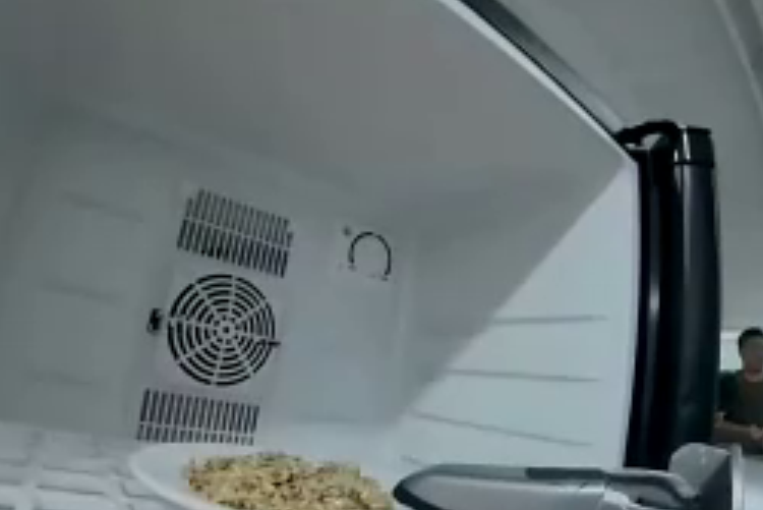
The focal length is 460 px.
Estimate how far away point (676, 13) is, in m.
2.180
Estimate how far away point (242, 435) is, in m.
0.328
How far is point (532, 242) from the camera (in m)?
0.319
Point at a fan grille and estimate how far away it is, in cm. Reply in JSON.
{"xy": [221, 331], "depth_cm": 32.0}
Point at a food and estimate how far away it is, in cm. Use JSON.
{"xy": [294, 493], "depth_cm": 17.1}
